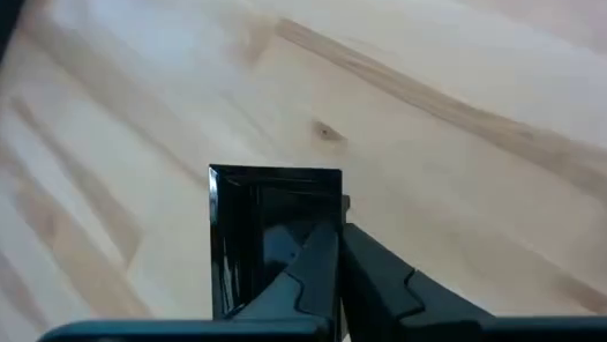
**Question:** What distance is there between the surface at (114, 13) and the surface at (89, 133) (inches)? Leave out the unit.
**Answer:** 4.1

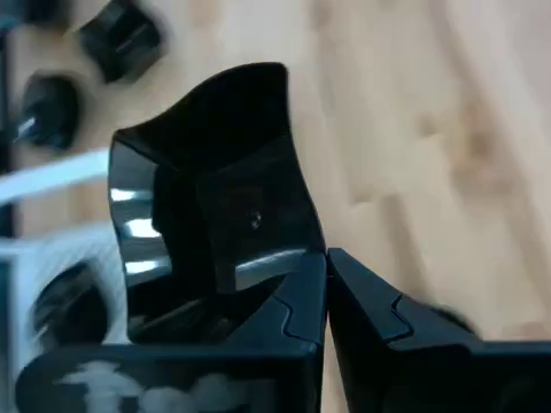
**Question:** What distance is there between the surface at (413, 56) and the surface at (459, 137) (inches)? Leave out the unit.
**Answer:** 3.6

